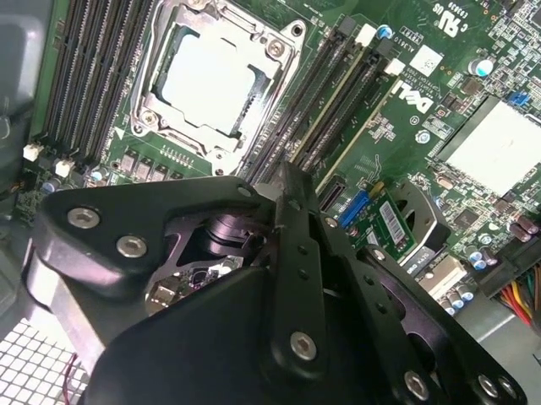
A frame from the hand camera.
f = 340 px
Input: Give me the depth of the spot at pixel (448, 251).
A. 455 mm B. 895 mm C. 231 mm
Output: C
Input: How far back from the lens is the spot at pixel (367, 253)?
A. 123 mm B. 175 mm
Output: A
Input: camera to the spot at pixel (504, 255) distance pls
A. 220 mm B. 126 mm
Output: A
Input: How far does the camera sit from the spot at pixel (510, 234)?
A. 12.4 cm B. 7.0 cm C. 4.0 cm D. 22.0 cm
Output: D
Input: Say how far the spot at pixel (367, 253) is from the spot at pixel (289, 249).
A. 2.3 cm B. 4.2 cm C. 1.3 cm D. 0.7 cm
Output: B
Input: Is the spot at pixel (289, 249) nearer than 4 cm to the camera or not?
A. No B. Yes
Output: A
